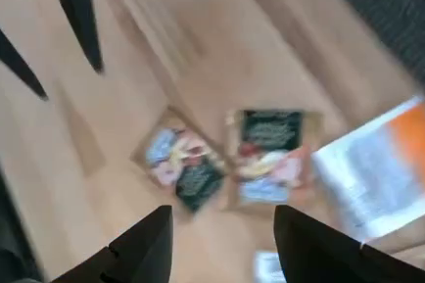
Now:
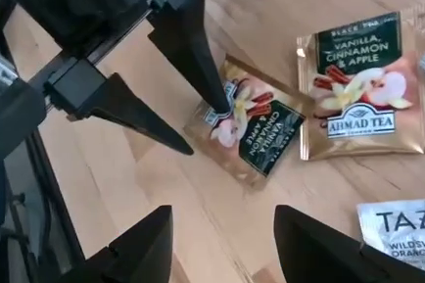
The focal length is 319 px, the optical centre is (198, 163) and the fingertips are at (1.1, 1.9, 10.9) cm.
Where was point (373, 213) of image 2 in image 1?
[264, 258]
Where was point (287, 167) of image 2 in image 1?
[210, 210]
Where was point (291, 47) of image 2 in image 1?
[223, 115]
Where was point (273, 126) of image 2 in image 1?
[202, 176]
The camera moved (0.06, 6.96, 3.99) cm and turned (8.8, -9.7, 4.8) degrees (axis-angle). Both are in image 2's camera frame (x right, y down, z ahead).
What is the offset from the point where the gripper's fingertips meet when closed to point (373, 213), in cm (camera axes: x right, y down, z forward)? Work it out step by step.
In image 1: (264, 258)
Lens distortion: small
Without the rotation = (264, 258) rotated by (-8.8, 9.7, -4.8) degrees = (340, 312)
Disparity in y = 312 - 213 = 99 px
Pixels from centre = 312 - 163 = 149 px
Depth = (focal length · move down - pixels from centre · move ahead) / disparity = (319 · 6.96 - 149 · 3.99) / 99 = (2220.24 - 594.51) / 99 = 1625.73 / 99 = 16.4 cm
Right of the camera = (x - centre x) · depth / focal length = (373 - 198) · 16.4 / 319 = 9.0 cm
Down from the camera = (y - centre y) · depth / focal length = (213 - 163) · 16.4 / 319 = 2.6 cm
Offset = (right, down, depth) - fingertips = (9.0, 2.6, 16.4) - (1.1, 1.9, 10.9) = (7.9, 0.7, 5.5) cm
Between the fingers? no
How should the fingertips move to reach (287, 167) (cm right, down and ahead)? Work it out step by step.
In image 1: (210, 210)
Lens distortion: small
Without the rotation = (210, 210) rotated by (-8.8, 9.7, -4.8) degrees = (273, 260)
Disparity in y = 260 - 167 = 93 px
Pixels from centre = 260 - 163 = 97 px
Depth = (focal length · move down - pixels from centre · move ahead) / disparity = (319 · 6.96 - 97 · 3.99) / 93 = (2220.24 - 387.03) / 93 = 1833.21 / 93 = 19.7 cm
Right of the camera = (x - centre x) · depth / focal length = (287 - 198) · 19.7 / 319 = 5.5 cm
Down from the camera = (y - centre y) · depth / focal length = (167 - 163) · 19.7 / 319 = 0.2 cm
Offset = (right, down, depth) - fingertips = (5.5, 0.2, 19.7) - (1.1, 1.9, 10.9) = (4.4, -1.7, 8.8) cm
Between the fingers? no
